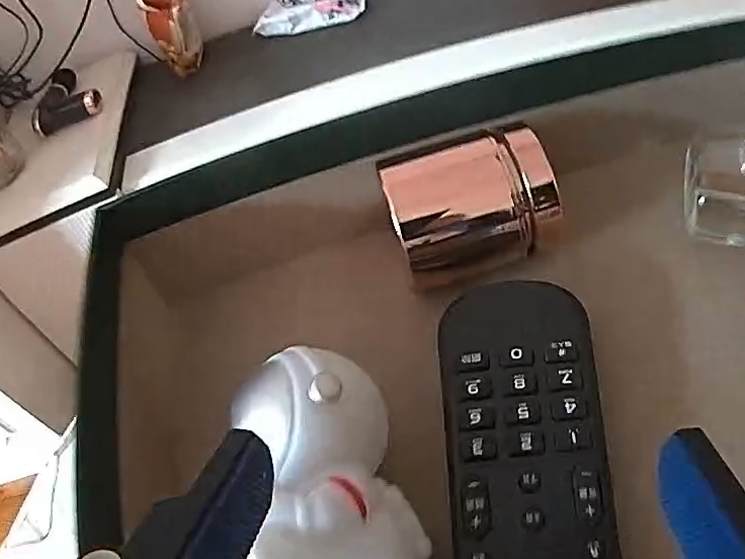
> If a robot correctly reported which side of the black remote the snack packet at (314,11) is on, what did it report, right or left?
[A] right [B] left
[B] left
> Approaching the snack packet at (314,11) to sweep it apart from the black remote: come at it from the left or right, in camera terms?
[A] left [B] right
[B] right
